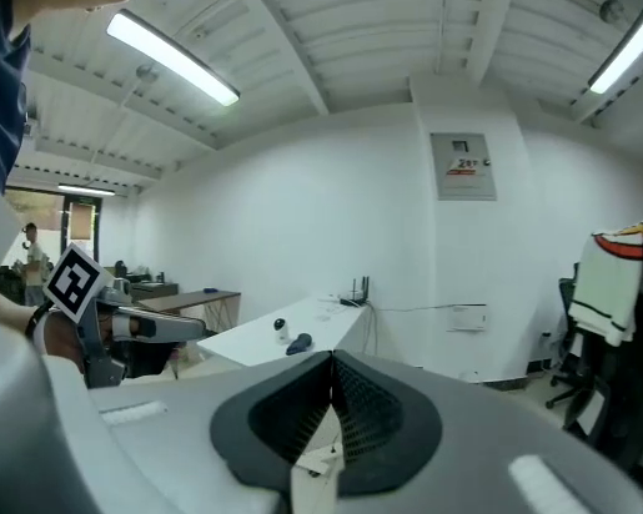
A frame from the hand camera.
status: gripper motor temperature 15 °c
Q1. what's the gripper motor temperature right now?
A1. the gripper motor is at 15 °c.

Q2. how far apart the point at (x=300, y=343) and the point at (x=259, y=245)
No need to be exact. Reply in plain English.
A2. Roughly 5ft in a straight line.

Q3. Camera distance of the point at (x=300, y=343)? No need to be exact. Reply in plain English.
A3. Maybe 2ft.

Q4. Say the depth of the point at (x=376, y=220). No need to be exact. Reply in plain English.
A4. The point at (x=376, y=220) sits about 5ft away.

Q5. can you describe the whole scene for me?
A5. it's a white-walled room with a ribbed ceiling and bright strip lights, seen from just behind a pair of dark gripper fingers. there's a white table with a few small items on it, a grey panel on the wall and a chair with clothing over it on the right. on the left there's another gripper with a black and white marker, and a person is standing further back near the window.

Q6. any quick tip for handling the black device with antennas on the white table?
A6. lift it gently, mind the cables

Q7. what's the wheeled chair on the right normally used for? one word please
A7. sitting

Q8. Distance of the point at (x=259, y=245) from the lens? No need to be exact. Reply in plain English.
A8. The camera is 6ft from the point at (x=259, y=245).

